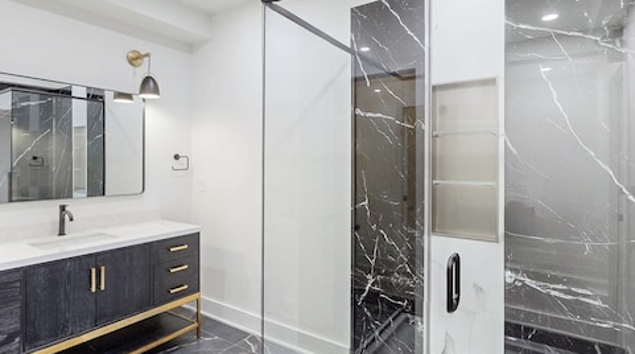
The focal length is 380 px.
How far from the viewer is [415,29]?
2.21 m

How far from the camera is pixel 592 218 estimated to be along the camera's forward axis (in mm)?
1855

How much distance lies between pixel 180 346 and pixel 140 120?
176cm

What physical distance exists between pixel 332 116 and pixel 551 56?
1.09 metres

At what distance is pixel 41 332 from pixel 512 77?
2738 millimetres

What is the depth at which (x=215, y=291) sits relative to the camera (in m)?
3.24

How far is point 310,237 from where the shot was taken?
228 cm

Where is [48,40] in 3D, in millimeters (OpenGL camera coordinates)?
(-1805, 914, -2433)

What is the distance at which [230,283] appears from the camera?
3.15 metres

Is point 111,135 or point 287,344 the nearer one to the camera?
point 287,344

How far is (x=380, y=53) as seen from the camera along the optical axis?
7.65 ft

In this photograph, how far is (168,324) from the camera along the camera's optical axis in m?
2.81

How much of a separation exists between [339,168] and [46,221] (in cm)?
199

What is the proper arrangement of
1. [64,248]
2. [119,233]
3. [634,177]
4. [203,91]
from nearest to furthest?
[634,177] → [64,248] → [119,233] → [203,91]

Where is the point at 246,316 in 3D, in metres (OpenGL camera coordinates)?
(-0.58, -1.13, -3.04)

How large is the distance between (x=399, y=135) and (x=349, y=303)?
3.50 ft

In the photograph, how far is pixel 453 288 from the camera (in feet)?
6.44

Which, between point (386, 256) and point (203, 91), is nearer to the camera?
point (386, 256)

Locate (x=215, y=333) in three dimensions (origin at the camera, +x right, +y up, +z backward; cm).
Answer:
(-80, -123, -292)

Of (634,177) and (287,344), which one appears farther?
(287,344)

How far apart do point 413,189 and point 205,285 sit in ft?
6.92

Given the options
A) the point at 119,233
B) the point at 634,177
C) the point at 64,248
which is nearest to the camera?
the point at 634,177

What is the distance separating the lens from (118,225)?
112 inches
